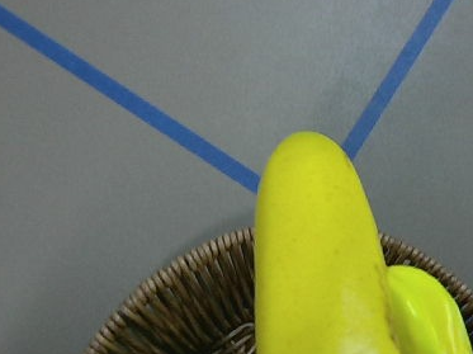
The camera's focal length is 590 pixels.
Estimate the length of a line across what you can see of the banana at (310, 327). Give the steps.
True span: about 3.1 cm
Endpoints: (257, 330), (388, 324)
Span in pixels = sqrt((388 - 257)^2 + (330 - 324)^2) = 131 px
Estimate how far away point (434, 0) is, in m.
0.35
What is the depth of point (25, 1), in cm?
31.3
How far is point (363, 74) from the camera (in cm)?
33.4
